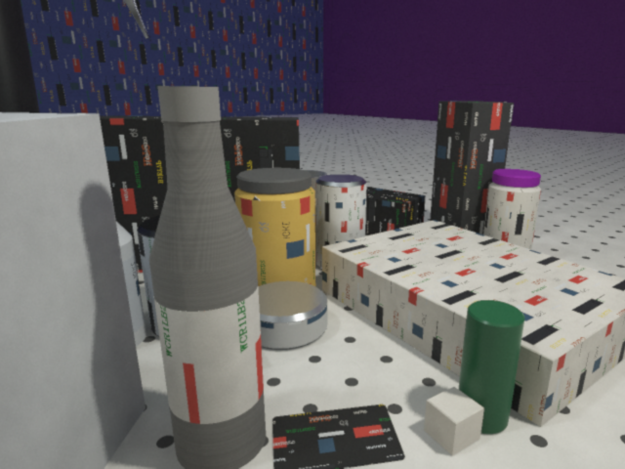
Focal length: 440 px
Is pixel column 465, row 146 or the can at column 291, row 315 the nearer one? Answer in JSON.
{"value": "can at column 291, row 315"}
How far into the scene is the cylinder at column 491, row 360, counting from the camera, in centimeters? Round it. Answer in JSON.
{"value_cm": 28}
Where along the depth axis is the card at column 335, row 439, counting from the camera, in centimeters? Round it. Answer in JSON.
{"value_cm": 30}
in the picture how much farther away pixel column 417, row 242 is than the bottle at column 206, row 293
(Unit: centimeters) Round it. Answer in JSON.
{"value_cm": 28}
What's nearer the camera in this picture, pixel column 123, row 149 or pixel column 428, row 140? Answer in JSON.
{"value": "pixel column 123, row 149"}
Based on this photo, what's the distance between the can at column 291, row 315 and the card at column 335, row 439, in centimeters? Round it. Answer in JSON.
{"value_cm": 13}
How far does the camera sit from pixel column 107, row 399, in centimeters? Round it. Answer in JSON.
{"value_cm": 29}
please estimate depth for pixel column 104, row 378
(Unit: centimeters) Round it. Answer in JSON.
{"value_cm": 29}
